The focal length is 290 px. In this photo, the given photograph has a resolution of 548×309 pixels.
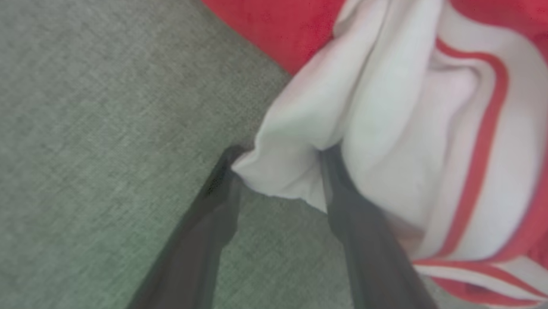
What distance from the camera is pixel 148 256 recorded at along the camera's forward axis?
3.89 inches

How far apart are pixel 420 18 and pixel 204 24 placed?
2.49 inches

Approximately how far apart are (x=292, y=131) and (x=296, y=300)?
0.209 feet

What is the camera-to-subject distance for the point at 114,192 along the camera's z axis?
95mm

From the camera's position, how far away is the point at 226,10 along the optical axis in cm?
8.8

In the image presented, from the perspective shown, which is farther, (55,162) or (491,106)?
(55,162)

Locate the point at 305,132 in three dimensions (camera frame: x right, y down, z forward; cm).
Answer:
(0.9, -0.7, 8.5)

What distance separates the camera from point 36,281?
9.8 centimetres

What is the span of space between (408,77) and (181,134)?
6.9 cm

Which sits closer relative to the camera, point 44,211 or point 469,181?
point 469,181

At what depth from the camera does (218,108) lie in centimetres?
9.3

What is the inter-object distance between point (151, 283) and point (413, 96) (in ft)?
0.247

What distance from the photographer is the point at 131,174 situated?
0.311 ft

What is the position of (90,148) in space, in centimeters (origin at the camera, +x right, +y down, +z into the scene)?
(-5.7, -0.2, 9.3)

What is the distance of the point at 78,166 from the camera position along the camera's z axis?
9.3 cm

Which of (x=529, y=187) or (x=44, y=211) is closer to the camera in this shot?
(x=529, y=187)

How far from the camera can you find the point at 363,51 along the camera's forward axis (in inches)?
3.00

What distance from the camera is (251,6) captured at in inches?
3.43

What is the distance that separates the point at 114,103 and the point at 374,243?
0.085 metres

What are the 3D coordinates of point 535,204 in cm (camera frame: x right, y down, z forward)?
(6.7, 1.3, 6.9)
